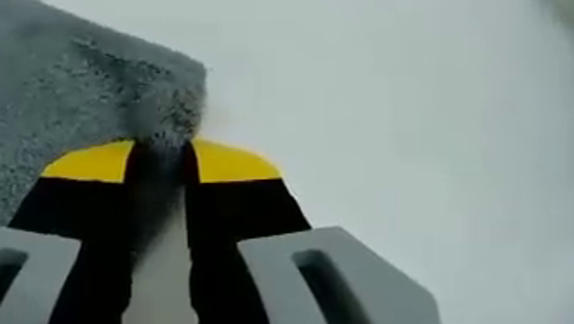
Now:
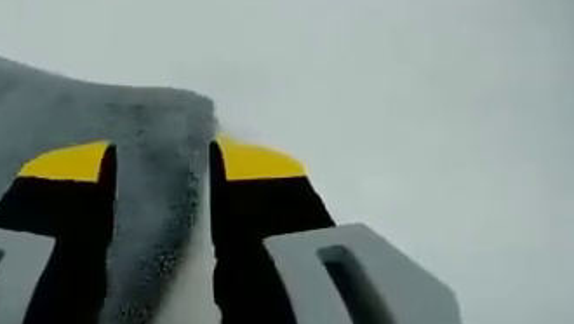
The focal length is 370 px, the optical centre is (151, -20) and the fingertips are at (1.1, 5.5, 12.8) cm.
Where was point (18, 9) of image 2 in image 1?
out of view
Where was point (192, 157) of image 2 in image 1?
[175, 139]
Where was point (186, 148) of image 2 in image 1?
[170, 128]
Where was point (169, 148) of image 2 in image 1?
[151, 122]
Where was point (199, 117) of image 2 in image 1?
[188, 87]
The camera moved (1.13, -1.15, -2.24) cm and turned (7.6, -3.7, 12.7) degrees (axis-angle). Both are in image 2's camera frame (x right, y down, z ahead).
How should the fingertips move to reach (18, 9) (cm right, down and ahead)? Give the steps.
In image 1: out of view, so can't triangulate
Depth ~ 26.6 cm
Right of the camera ~ -10.1 cm
Down from the camera ~ 2.2 cm
From the fingertips = (right, down, depth) - fingertips = (-10.1, 2.2, 26.6) - (1.1, 5.5, 12.8) = (-11.2, -3.3, 13.8) cm
Would closing now pinch that exact spot? no
